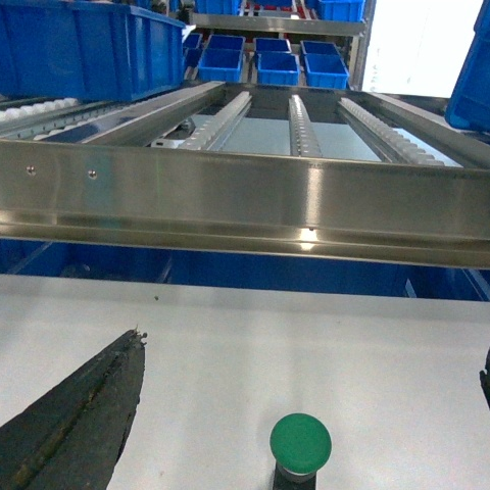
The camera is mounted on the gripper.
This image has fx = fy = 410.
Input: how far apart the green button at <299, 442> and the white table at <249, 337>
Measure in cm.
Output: 17.8
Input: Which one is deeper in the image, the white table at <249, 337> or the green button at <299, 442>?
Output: white table
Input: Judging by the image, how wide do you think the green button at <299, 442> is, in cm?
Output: 3.6
